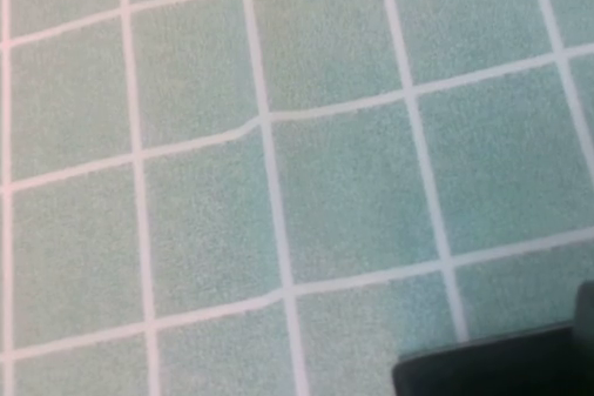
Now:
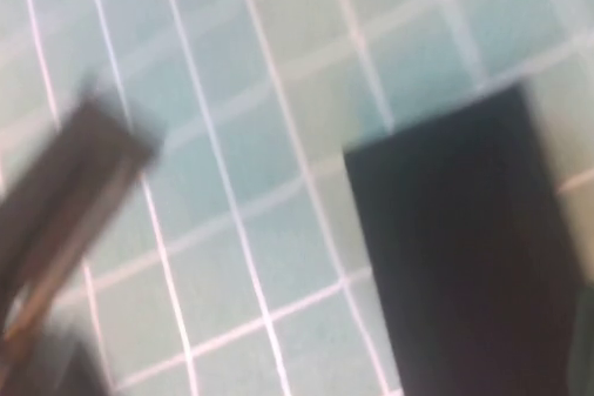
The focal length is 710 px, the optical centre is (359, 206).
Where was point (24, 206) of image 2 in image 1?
moved
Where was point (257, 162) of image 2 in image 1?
[204, 184]
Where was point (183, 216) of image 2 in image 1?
[56, 247]
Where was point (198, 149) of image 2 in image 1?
[108, 138]
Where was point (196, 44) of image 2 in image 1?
out of view
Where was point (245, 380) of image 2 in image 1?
out of view
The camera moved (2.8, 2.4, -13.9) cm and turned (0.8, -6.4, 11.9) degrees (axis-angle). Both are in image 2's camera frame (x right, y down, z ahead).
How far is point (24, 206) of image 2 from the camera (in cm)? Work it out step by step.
Same point in image 1: it moved, so can't triangulate
Depth by eye ≈ 16.3 cm
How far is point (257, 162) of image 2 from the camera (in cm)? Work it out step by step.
Same point in image 1: (204, 184)
Lens distortion: small
Without the rotation = (204, 184) rotated by (-0.8, 6.4, -11.9) degrees = (285, 218)
Shift in y = 218 − 162 = 56 px
Pixels from centre = 218 − 206 = 12 px
Depth = (focal length × move down − pixels from centre × move ahead) / shift = (710 × 2.4 − 12 × (-13.9)) / 56 = (1704 − (-166.8)) / 56 = 1870.8 / 56 = 33.4 cm
